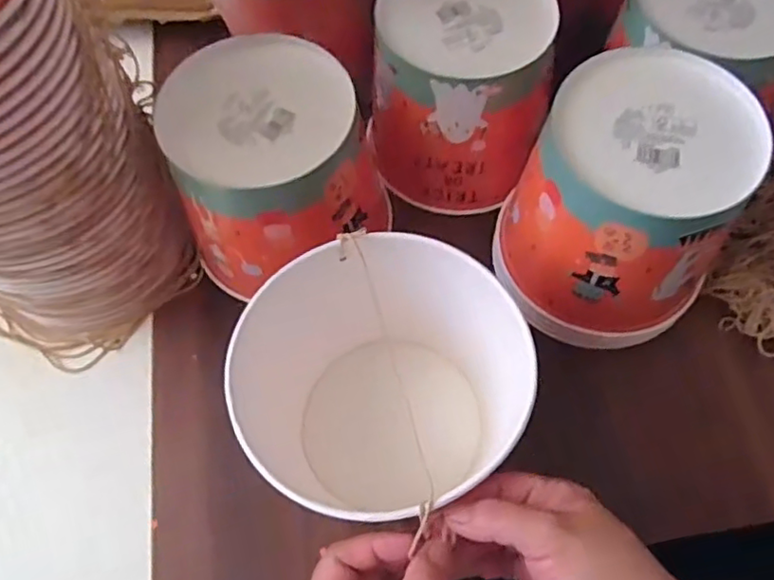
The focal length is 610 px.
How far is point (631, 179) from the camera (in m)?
0.356
